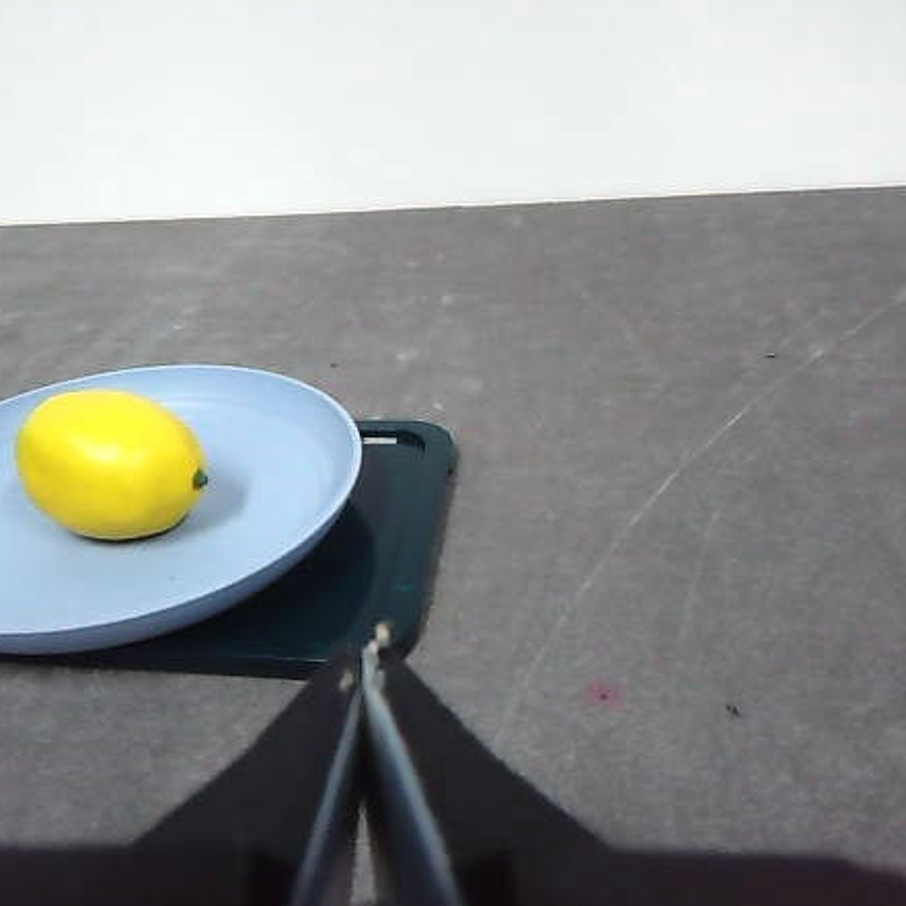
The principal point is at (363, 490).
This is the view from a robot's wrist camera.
how far is the lemon from the camera along each axis (x right, y down, z forward)? give three numbers in centimeters.
(-9.1, -1.0, 33.7)
